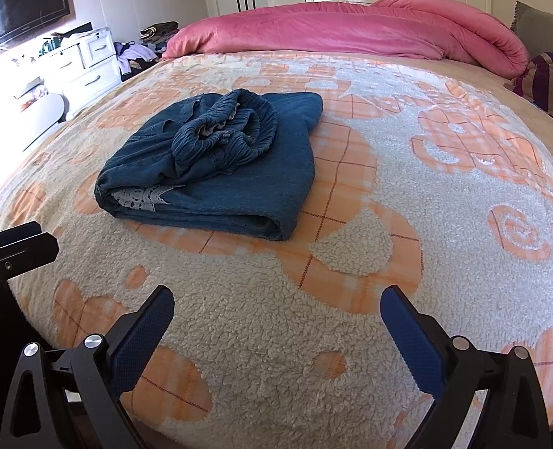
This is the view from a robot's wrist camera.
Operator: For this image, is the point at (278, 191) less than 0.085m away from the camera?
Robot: No.
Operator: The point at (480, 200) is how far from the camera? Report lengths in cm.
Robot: Around 17.6cm.
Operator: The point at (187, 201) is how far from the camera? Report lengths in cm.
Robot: Around 18.4cm.
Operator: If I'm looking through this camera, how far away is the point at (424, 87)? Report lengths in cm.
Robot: Around 39.0cm.
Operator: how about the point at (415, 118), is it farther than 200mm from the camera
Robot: Yes.
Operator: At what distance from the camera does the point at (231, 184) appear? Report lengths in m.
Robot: Around 0.202m.
